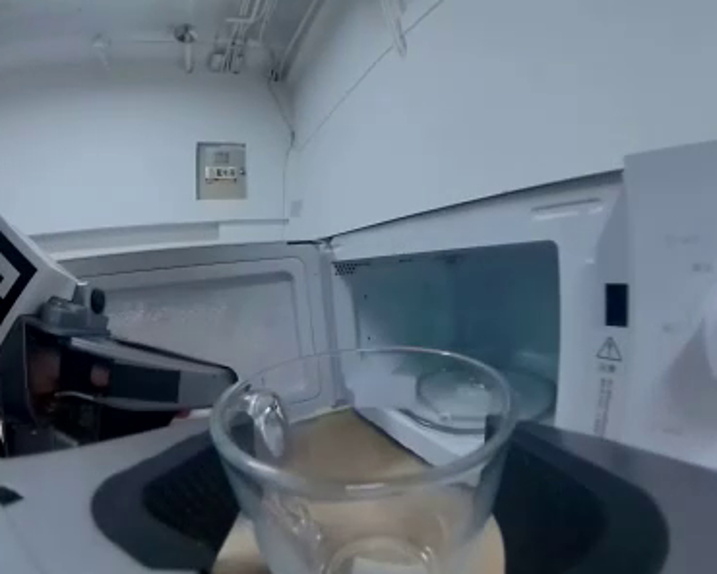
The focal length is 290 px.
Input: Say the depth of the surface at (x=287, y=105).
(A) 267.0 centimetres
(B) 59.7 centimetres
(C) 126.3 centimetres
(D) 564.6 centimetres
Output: A
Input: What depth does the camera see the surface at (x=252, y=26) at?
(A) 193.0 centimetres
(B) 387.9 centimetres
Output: A
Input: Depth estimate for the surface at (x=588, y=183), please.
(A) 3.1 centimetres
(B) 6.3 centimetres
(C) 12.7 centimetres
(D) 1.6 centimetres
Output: C
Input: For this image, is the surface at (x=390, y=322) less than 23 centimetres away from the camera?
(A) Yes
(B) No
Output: B
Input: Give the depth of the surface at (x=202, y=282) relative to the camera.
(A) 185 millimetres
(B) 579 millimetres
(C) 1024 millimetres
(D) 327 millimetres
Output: D
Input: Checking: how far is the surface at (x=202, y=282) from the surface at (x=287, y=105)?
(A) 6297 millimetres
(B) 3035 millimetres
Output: B
